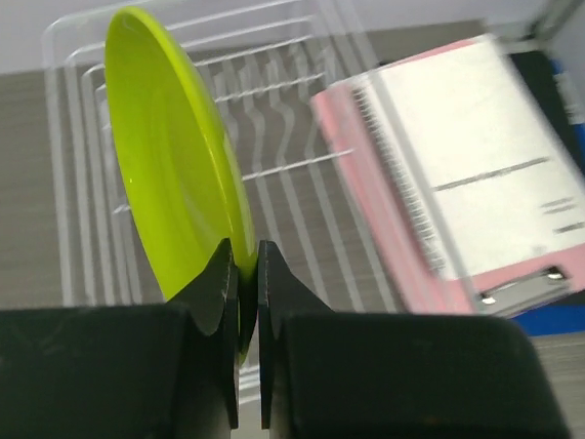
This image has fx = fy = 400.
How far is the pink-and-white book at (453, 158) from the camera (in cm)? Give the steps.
Real span ≈ 30.3 cm
Edge pixels: (405, 60), (526, 308)
Apparent span = sqrt((526 - 405)^2 + (308 - 60)^2) = 276 px
Distance from the camera = focal length * real span / apparent span = 400 * 30.3 / 276 = 43.9 cm
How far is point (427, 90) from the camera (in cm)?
46.7
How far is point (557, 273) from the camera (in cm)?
39.6
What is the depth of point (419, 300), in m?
0.400
